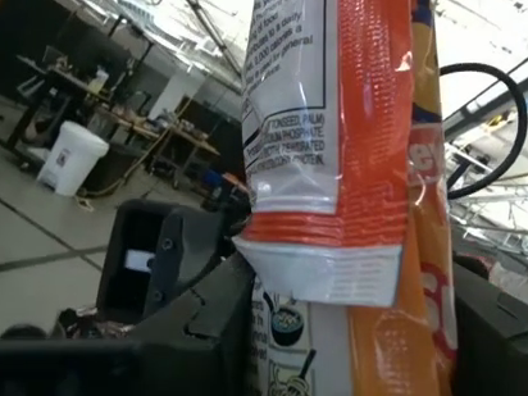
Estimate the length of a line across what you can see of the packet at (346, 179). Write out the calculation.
Actual size ~ 3.6 cm
Opposite edges: (250, 186), (442, 173)
Size in the image = sqrt((442 - 250)**2 + (186 - 173)**2) = 192 px
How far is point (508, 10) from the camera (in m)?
2.535
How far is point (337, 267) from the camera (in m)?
0.069
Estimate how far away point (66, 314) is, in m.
0.490
